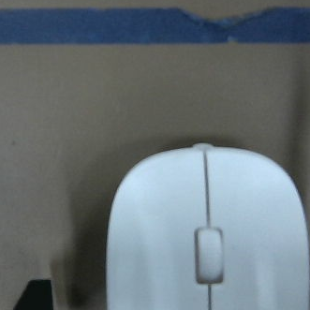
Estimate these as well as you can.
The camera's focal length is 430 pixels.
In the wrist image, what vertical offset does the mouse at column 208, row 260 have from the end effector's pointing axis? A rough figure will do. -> 3 cm up
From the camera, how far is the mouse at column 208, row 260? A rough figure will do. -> 12 cm
